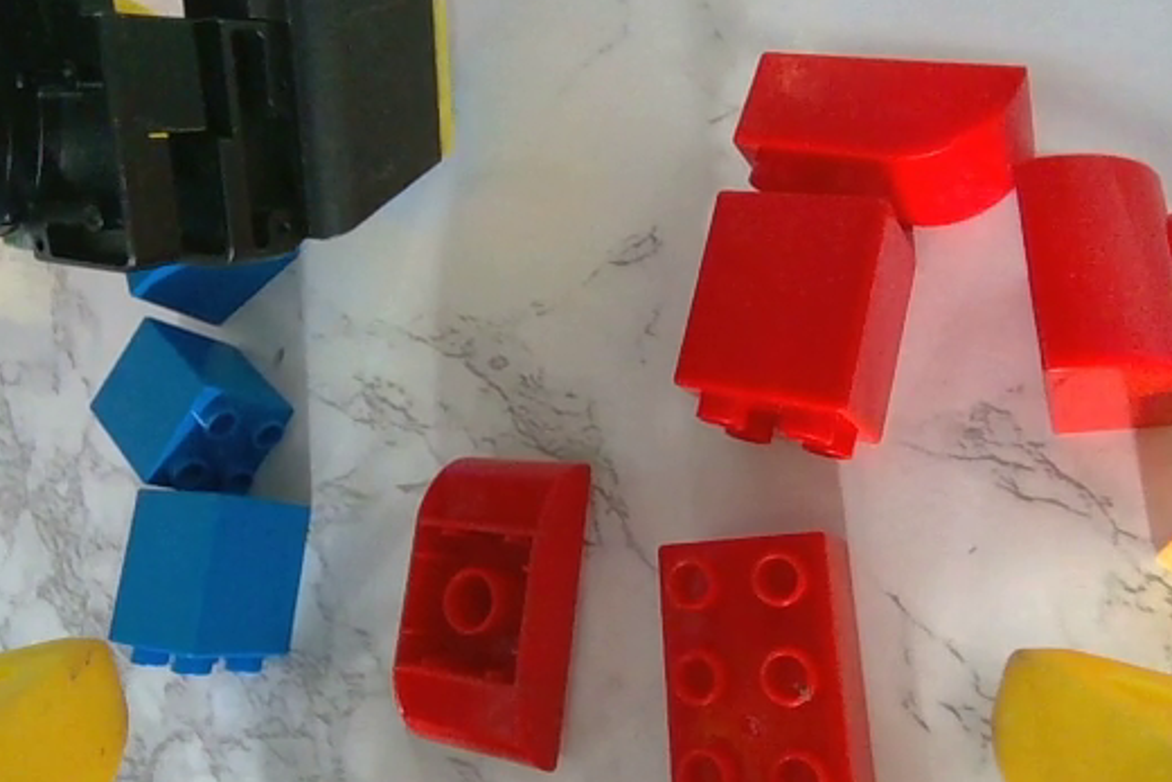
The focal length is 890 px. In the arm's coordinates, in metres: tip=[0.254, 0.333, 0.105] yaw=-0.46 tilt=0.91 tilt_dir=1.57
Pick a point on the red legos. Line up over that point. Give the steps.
Red legos: pixel (771, 704)
Going straight down, the gripper lands at: (765, 687)
Gap right in the image ~ 0.001 m
Gap up in the image ~ -0.002 m
Image right, in the arm's axes = (cos(yaw), sin(yaw)) = (cos(-0.46), sin(-0.46)) = (0.896, -0.444)
Image up, in the arm's axes = (-sin(yaw), cos(yaw)) = (0.444, 0.896)
Move = gap right * image right + gap up * image up = 0.001 * (0.896, -0.444) + (-0.002) * (0.444, 0.896) = (0.000, -0.002) m
Goal = tip + move = (0.254, 0.333) + (0.000, -0.002) = (0.254, 0.331) m
Distance to move = sqrt(0.000**2 + (-0.002)**2) = 0.002 m
Lined up before the move (within 0.02 m)? 0.002 < 0.02, so yes
